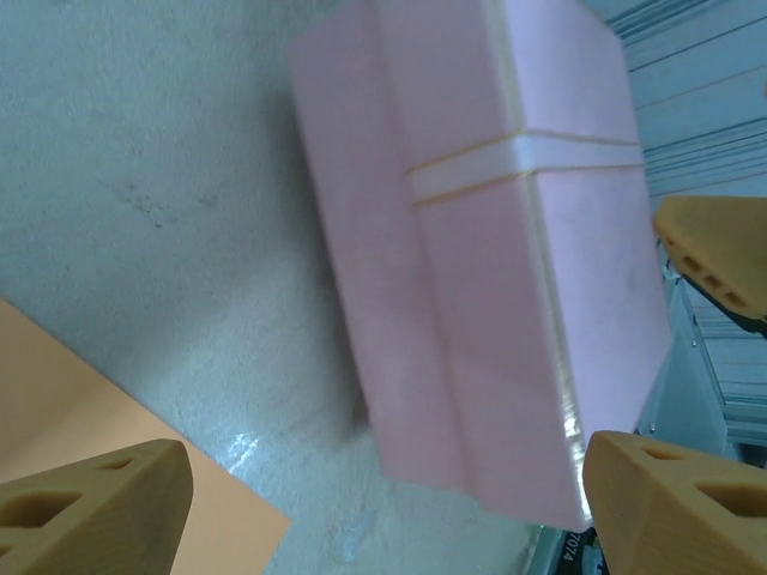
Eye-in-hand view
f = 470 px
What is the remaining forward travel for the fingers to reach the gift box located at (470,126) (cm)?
4.6 cm.
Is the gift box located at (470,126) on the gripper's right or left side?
Right.
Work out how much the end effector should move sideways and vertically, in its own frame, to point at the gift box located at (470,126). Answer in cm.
2.0 cm right and 5.7 cm up.
